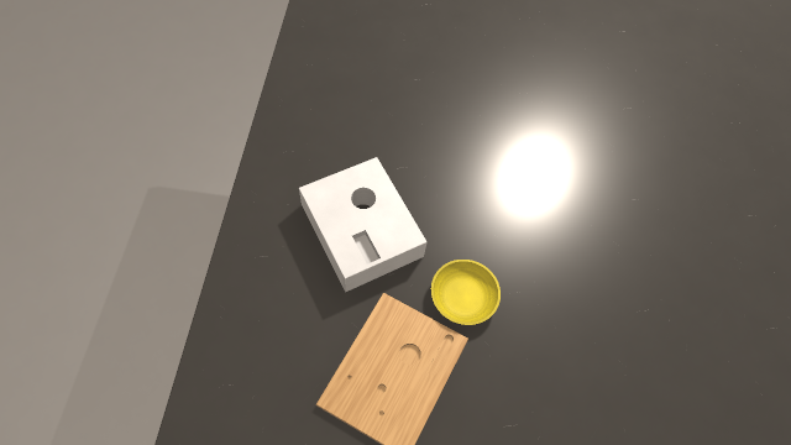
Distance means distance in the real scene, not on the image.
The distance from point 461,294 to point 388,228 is 13 cm.
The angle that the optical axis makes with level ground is 62°.
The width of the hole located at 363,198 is 3 cm.
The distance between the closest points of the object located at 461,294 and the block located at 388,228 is 3 cm.
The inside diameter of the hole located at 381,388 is 1 cm.
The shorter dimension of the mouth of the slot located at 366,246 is 2 cm.
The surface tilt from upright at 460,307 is 88°.
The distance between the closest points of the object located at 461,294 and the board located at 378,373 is 1 cm.
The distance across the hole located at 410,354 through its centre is 3 cm.
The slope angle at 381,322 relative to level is 0°.
